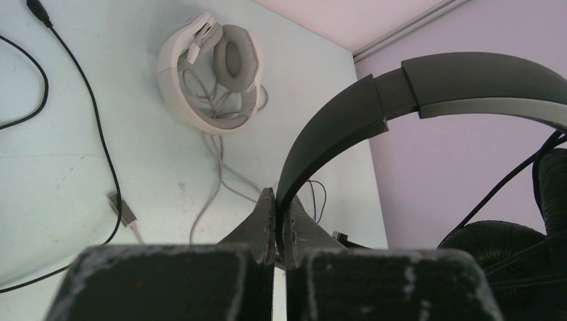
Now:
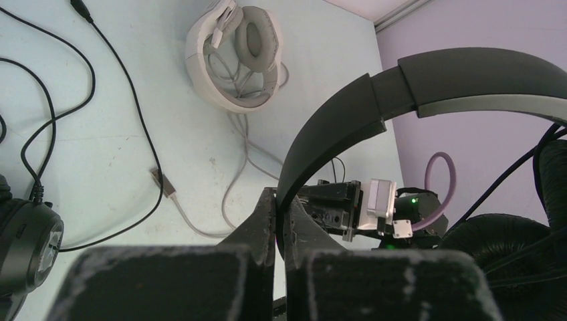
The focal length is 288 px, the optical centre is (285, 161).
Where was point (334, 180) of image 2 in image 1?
[314, 212]
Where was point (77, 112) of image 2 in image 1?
[21, 124]
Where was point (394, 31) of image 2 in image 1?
[373, 61]
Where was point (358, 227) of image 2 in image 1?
hidden
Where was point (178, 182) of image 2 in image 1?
[140, 209]
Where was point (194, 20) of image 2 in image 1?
[169, 35]
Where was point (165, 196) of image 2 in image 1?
[123, 225]
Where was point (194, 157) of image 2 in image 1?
[161, 181]
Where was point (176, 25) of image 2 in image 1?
[149, 39]
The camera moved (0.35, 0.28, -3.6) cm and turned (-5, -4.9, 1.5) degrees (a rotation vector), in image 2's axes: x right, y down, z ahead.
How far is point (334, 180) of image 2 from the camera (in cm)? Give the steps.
In image 1: (314, 212)
Lens distortion: small
Without the rotation = (314, 212) rotated by (5, 4.9, -1.5) degrees = (340, 186)
Disparity in x = 340 − 334 = 6 px, too small to triangulate
Depth by eye ≈ 68.7 cm
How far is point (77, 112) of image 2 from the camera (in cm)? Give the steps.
In image 1: (21, 124)
Lens distortion: small
Without the rotation = (21, 124) rotated by (5, 4.9, -1.5) degrees = (59, 108)
Disparity in x = 59 − 77 = -18 px
Pixels from centre = 59 − 285 = -226 px
Depth = (focal length × move right − pixels from centre × move ahead) / disparity = (288 × 0.35 − (-226) × (-3.6)) / (-18) = (100.8 − 813.6) / (-18) = -712.8 / (-18) = 39.6 cm
